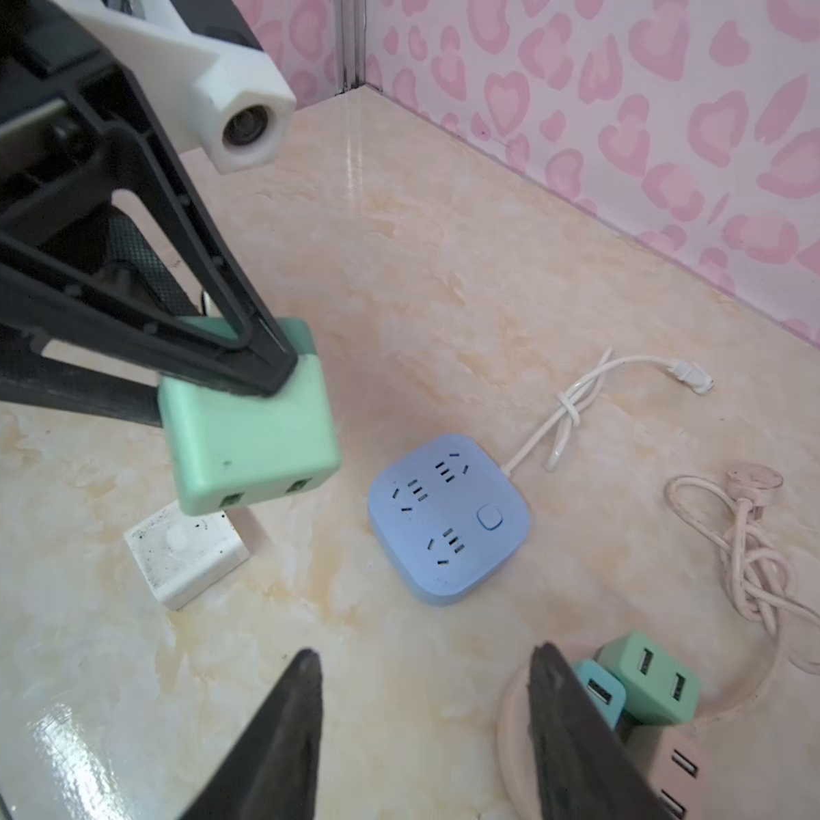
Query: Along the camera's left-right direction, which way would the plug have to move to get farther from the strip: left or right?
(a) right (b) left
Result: b
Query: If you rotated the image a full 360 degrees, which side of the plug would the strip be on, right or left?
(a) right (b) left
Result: a
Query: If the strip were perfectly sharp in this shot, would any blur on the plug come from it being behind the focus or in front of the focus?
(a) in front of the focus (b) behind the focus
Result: a
